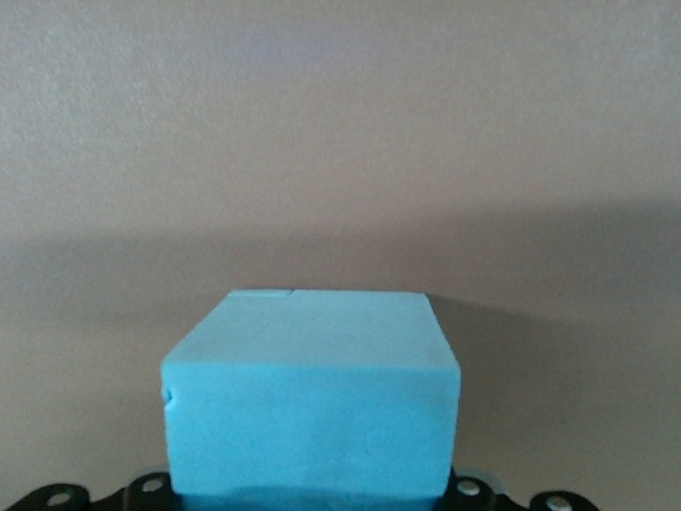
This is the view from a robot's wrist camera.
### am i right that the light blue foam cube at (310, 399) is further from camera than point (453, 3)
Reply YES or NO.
NO

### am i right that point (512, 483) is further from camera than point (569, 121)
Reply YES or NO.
YES

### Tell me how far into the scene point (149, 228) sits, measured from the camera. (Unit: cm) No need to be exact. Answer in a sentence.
The camera is 15 centimeters from point (149, 228).

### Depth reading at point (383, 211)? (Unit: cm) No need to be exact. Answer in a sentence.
It's 14 centimeters away.

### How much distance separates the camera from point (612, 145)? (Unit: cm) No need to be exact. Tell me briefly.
Roughly 14 centimeters.

